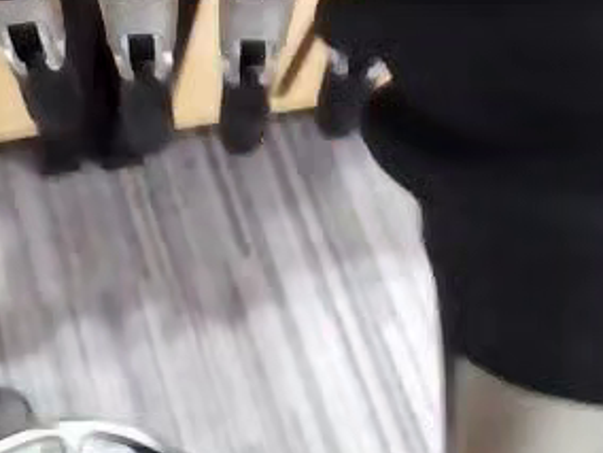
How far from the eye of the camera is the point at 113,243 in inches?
24.53

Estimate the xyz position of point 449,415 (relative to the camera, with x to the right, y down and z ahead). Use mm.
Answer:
(22, 28, 97)

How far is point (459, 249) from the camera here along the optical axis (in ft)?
0.26

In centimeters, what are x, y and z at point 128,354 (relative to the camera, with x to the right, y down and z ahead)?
(-16.5, 12.1, 58.6)

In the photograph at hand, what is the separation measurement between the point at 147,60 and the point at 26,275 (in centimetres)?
48.7

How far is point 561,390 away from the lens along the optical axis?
0.08m

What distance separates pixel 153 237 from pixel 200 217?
54 millimetres

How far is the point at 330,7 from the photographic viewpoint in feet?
0.26

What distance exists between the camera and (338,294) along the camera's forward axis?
67.8 cm

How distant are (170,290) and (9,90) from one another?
0.766ft

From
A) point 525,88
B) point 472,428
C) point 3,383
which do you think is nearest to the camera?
point 525,88

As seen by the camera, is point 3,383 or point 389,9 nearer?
point 389,9

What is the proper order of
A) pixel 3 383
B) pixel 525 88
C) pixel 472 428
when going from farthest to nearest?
pixel 3 383 → pixel 472 428 → pixel 525 88

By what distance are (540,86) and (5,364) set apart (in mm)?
581

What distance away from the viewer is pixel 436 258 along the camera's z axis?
0.273 feet

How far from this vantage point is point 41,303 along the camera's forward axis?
0.58m

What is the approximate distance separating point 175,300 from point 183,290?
1.4 cm

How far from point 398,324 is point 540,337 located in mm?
619

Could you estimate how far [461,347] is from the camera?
8.7 centimetres

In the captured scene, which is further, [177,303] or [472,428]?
[177,303]

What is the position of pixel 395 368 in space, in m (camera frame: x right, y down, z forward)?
(0.095, 0.147, 0.665)

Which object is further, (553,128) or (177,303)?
(177,303)

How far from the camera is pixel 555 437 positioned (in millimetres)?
83
